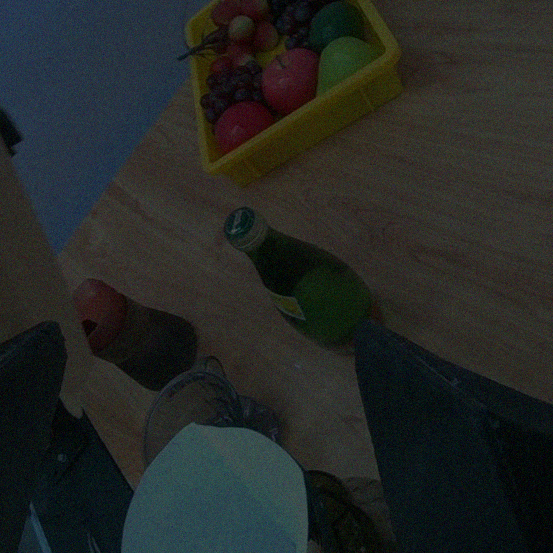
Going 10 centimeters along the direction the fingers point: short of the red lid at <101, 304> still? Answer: yep
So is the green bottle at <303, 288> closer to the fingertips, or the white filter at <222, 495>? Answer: Should be the white filter.
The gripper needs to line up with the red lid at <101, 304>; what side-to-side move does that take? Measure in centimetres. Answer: About 10.2 centimeters left, I think.
